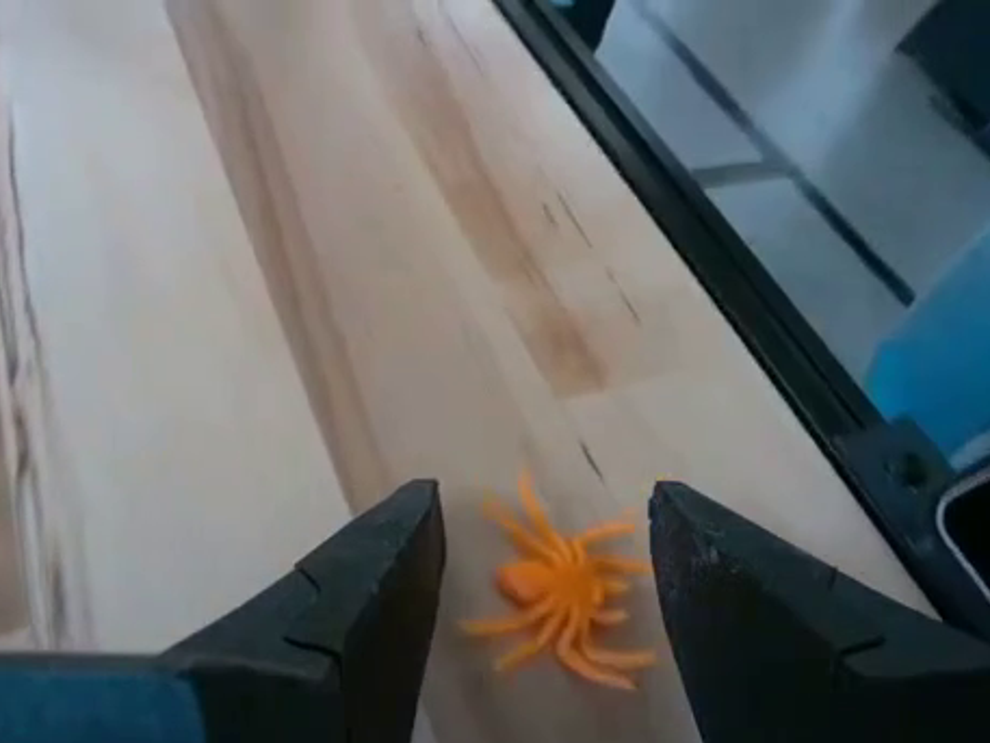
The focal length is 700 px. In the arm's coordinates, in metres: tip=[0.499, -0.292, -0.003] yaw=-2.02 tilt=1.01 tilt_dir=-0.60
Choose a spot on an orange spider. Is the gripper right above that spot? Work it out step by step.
Orange spider: at (553, 607)
Spot straight below the gripper: (546, 526)
Gap right in the image ≈ 0.001 m
Gap up in the image ≈ -0.013 m
Image right, in the arm's axes = (cos(yaw), sin(yaw)) = (cos(-2.02), sin(-2.02)) = (-0.434, -0.901)
Image up, in the arm's axes = (-sin(yaw), cos(yaw)) = (0.901, -0.434)
Move = gap right · image right + gap up · image up = 0.001 · (-0.434, -0.901) + (-0.013) · (0.901, -0.434) = (-0.012, 0.005) m
New position = tip + move = (0.499, -0.292) + (-0.012, 0.005) = (0.487, -0.287) m
Distance to move = √((-0.012)² + 0.005²) = 0.013 m
Lined up (within 0.02 m)? 0.013 < 0.02, so yes
